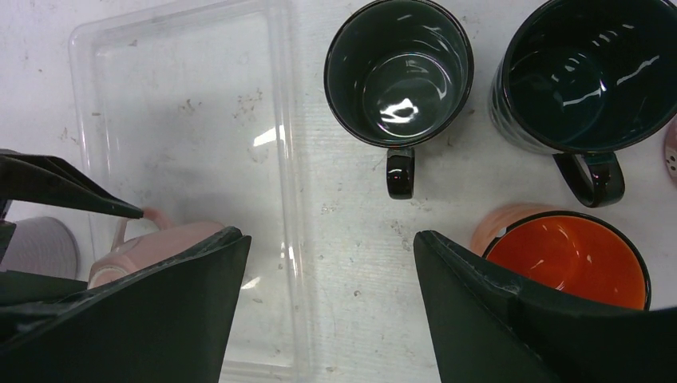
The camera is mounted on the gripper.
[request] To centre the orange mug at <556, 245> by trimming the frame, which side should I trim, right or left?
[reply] left
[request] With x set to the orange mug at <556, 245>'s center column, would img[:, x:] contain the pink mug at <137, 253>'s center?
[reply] no
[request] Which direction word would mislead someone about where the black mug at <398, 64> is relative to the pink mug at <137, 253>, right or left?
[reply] left
